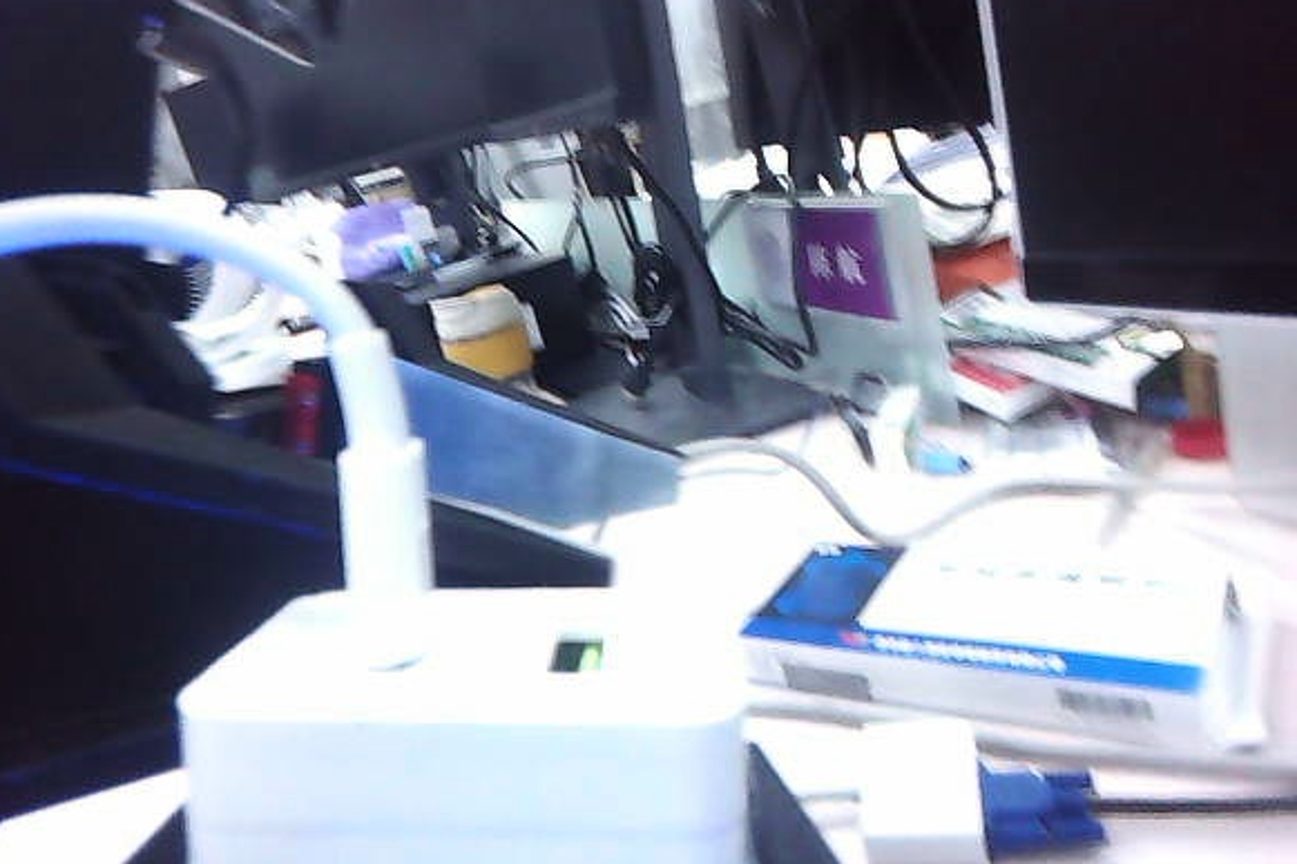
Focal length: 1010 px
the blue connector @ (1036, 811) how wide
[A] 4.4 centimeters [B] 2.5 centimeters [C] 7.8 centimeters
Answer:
B
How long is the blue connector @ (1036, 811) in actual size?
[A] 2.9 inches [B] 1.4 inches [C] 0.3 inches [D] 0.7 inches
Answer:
B
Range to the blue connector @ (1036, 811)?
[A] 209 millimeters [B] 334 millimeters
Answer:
B
